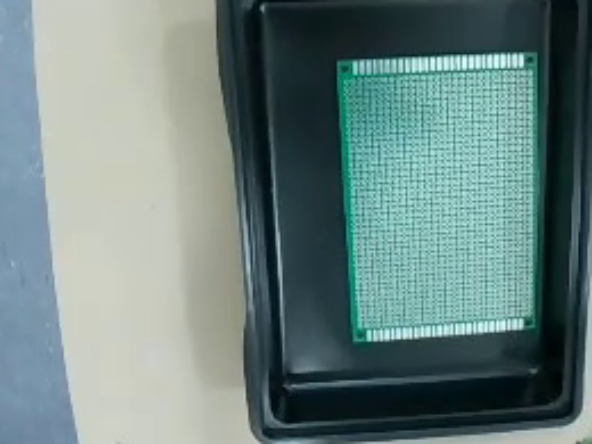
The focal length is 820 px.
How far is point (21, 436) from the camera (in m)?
1.319
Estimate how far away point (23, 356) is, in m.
1.275
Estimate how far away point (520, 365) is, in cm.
35.0
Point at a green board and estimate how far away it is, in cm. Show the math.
Pixel: (442, 199)
Edges: (437, 54), (450, 334)
Span in the image = sqrt((450 - 437)^2 + (334 - 54)^2) = 280 px
True span ≈ 11.8 cm
Depth = focal length * true span / span in the image = 820 * 11.8 / 280 = 34.6 cm
